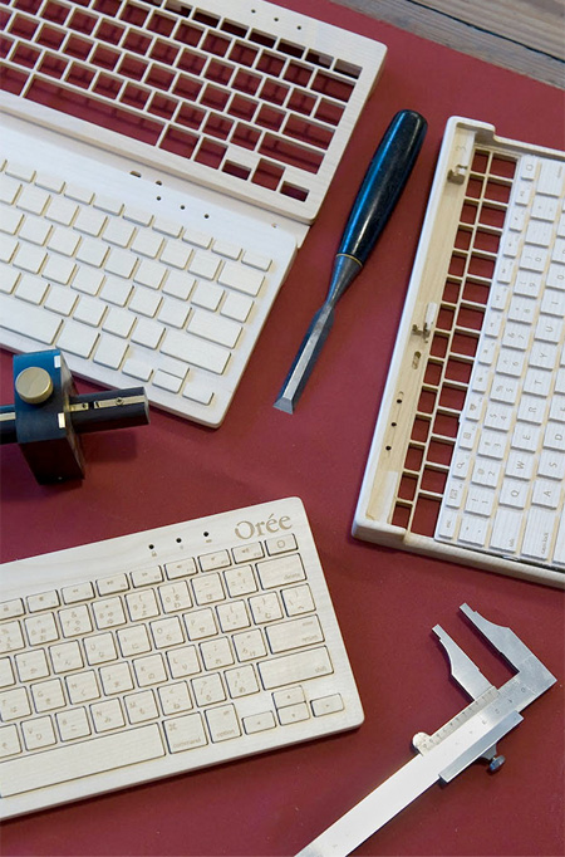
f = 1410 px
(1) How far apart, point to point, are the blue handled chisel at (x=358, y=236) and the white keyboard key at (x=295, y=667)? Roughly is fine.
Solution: 0.27 m
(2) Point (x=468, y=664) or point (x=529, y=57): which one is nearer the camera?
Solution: point (x=468, y=664)
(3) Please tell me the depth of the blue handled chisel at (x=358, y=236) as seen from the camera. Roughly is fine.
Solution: 0.89 m
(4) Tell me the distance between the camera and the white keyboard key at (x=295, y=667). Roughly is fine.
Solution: 0.80 m
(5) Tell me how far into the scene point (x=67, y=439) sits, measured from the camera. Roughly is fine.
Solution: 0.80 m
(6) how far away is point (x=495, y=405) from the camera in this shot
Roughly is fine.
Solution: 0.85 m
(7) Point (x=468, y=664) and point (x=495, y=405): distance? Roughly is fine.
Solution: 0.16 m
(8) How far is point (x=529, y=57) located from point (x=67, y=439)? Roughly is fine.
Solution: 0.43 m
